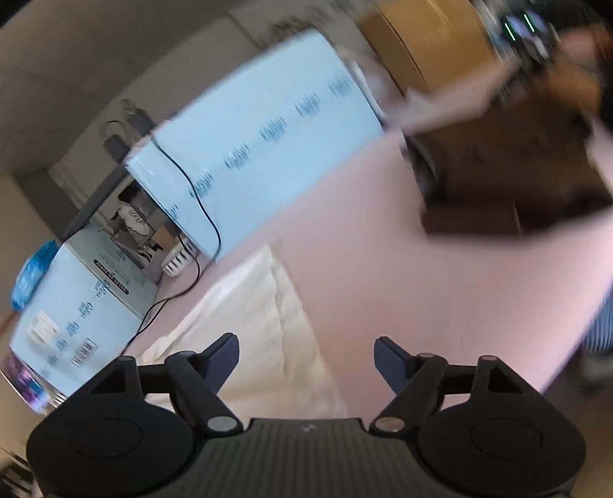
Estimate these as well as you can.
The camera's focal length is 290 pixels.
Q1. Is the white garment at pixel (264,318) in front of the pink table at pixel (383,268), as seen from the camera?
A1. no

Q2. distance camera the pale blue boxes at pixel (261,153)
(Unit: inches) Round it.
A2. Approximately 21 in.

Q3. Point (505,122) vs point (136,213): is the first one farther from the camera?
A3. no

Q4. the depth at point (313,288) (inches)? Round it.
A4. Approximately 12 in.

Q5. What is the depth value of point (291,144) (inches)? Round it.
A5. Close to 21 in.

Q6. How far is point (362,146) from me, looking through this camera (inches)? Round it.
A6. Its depth is about 23 in.

